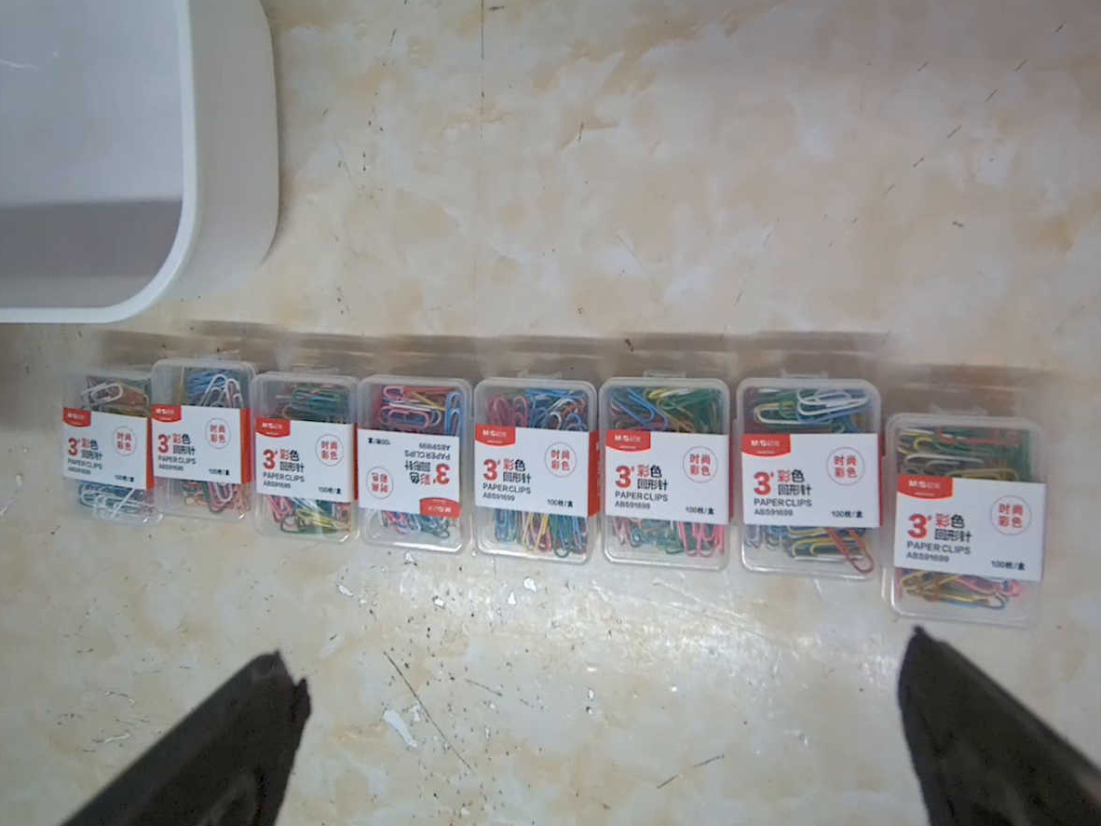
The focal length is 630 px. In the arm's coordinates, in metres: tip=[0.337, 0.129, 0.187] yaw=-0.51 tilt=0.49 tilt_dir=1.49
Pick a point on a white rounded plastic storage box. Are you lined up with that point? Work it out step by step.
White rounded plastic storage box: pixel (1, 55)
Where the gripper would land: (686, 462)
Offset right in the picture ≈ -0.358 m
Offset up in the picture ≈ 0.175 m
Picture right, in the arm's axes = (cos(yaw), sin(yaw)) = (cos(-0.51), sin(-0.51)) = (0.873, -0.488)
Picture up, in the arm's axes = (-sin(yaw), cos(yaw)) = (0.488, 0.873)
Move = offset right · picture right + offset up · picture up = -0.358 · (0.873, -0.488) + 0.175 · (0.488, 0.873) = (-0.227, 0.327) m
New position = tip + move = (0.337, 0.129) + (-0.227, 0.327) = (0.110, 0.456) m
Length of the move = √((-0.227)² + 0.327²) = 0.398 m
Lined up (within 0.02 m)? 0.398 ≥ 0.02, so no
